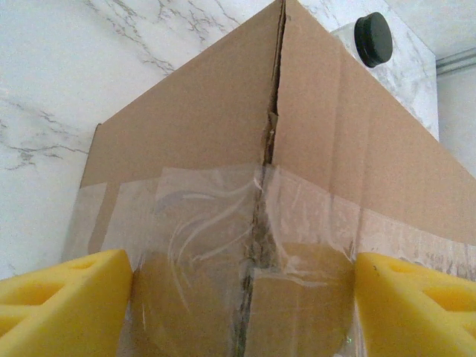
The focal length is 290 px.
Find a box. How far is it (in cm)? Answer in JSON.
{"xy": [268, 163], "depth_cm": 7.0}
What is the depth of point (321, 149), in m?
0.084
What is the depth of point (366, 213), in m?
0.097
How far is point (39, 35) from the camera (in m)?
0.177
